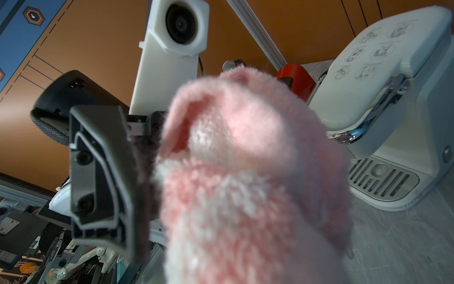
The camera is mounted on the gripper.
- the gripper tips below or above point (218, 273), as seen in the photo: above
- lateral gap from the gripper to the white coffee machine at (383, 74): 0.19 m right
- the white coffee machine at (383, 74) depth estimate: 0.18 m
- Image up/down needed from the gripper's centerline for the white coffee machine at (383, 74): up
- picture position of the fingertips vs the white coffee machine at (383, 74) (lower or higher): lower
